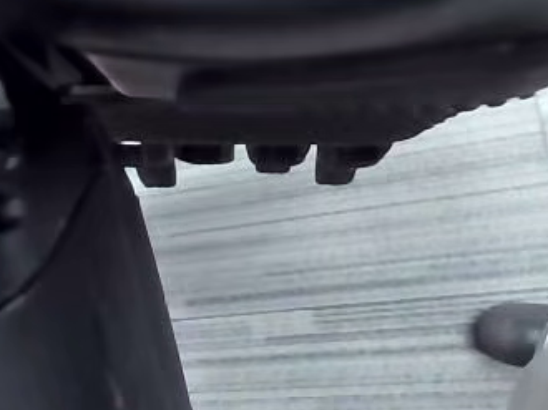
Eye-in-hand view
**Question:** Could you tell me how far apart point (477, 243) and point (161, 311) really are, in millimeters? Digits only.
**Answer:** 579

**Question:** Along the viewing direction, how far away is point (135, 211), in millimeters? Digits only.
**Answer:** 72

**Question:** I want to know how far point (161, 311) is from the camera. [millimeters] Digits only.
**Answer:** 77

**Question:** Which of point (117, 395) and point (477, 243) is at the front, depth-wise?
**Answer:** point (117, 395)

**Question:** Please compute the straight-line distance between point (117, 395) and point (141, 294). [millimeters] Digits only.
**Answer:** 15

**Question:** I'd like the distance from the camera to point (161, 73). [millimeters] Digits only.
**Answer:** 59

**Question:** what is distance of point (141, 294) to the camera
[millimeters] Digits only.
**Answer:** 69

**Question:** how far away is point (294, 190) from the camera in this shot
[millimeters] Digits only.
**Answer:** 667

